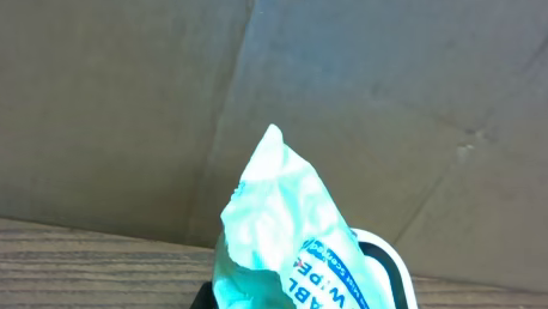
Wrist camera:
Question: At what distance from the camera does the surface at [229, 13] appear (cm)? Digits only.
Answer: 17.4

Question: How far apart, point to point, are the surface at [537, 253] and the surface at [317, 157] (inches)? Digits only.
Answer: 7.9

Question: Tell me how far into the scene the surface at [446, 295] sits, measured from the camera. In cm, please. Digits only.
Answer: 28.9

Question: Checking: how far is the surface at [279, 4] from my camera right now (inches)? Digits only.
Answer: 6.8

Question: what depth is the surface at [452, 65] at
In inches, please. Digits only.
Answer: 8.0

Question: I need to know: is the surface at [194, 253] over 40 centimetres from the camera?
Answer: no

